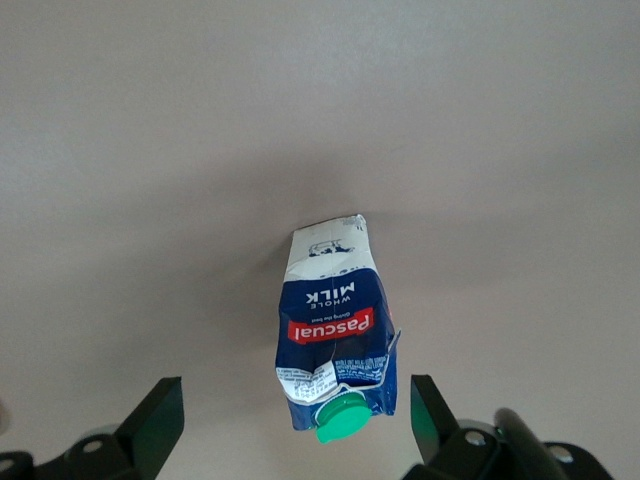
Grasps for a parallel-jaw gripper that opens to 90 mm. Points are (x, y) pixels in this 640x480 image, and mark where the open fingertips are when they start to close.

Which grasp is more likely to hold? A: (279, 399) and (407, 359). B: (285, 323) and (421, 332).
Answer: A

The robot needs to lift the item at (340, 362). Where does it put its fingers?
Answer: [[269, 367], [411, 348]]

